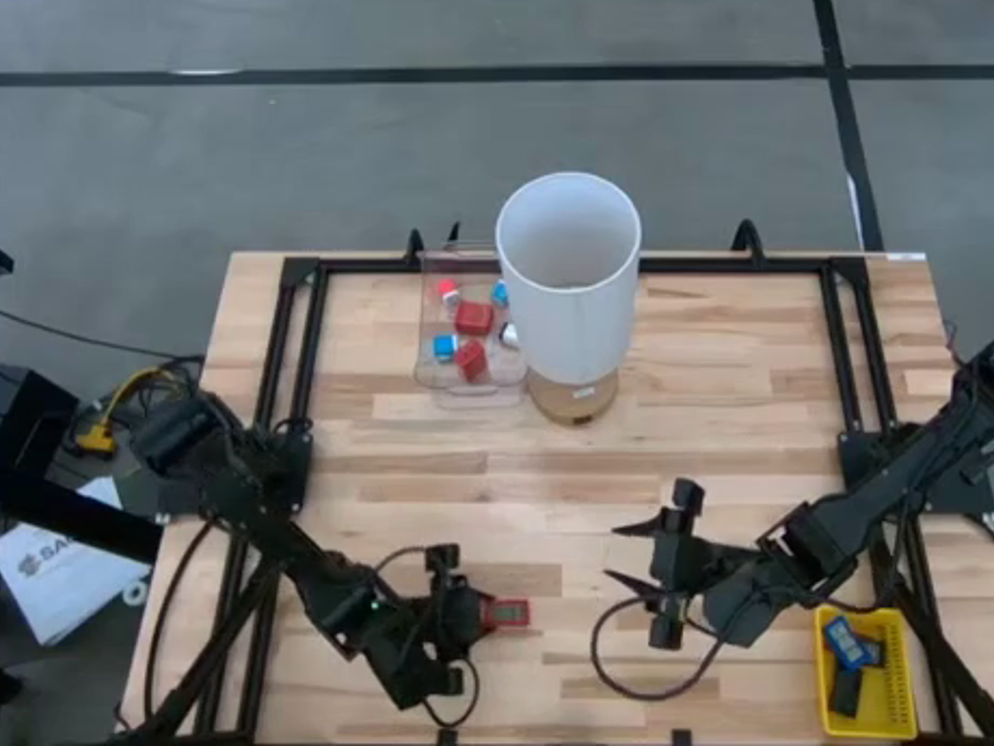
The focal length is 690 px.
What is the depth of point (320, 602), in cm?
72.2
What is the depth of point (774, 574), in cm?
63.7
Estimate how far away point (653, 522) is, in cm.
76.9
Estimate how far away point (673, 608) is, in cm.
73.7
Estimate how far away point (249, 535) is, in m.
0.67
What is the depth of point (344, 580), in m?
0.73
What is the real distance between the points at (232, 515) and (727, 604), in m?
0.47
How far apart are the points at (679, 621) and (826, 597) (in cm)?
15.8
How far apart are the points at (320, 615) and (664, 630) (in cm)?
36.0
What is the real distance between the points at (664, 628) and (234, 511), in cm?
44.0
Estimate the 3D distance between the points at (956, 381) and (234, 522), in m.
0.71
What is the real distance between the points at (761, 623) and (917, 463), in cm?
20.9
